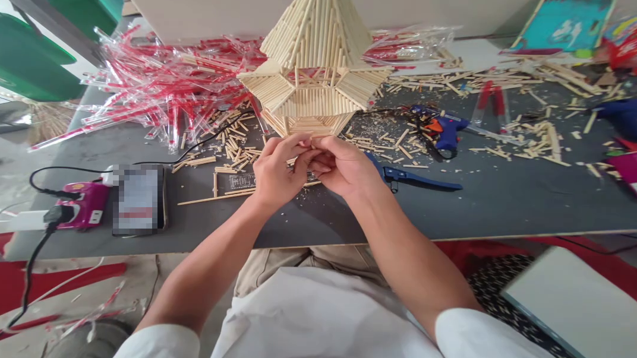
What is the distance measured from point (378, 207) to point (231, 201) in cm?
23.0

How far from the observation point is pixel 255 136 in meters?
0.365

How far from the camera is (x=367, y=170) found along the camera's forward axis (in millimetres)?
239

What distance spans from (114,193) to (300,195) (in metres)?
0.326

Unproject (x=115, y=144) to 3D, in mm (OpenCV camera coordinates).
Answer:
(-421, -96, 317)

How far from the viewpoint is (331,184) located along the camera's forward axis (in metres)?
0.260

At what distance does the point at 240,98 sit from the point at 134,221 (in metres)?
0.376

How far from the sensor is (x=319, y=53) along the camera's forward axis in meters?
0.213

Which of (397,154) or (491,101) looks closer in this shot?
(397,154)

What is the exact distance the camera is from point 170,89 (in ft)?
1.109

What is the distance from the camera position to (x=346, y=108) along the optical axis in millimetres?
273

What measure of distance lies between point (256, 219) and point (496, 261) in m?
0.623

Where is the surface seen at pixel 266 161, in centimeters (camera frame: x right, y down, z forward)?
(-6.2, -2.6, 21.1)

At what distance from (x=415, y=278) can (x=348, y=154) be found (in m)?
0.221

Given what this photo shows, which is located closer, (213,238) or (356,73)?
(213,238)

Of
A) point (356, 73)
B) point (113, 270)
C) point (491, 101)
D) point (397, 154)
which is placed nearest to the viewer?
point (356, 73)

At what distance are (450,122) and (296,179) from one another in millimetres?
340

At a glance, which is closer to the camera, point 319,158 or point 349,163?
point 349,163

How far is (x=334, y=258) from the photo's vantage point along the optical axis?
0.387 m

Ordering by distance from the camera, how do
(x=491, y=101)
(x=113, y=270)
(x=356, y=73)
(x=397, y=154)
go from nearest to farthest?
(x=356, y=73), (x=397, y=154), (x=491, y=101), (x=113, y=270)

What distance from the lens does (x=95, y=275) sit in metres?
0.721

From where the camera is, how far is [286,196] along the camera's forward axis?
0.802 feet

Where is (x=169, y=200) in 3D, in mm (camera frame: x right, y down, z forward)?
(-263, 52, 290)
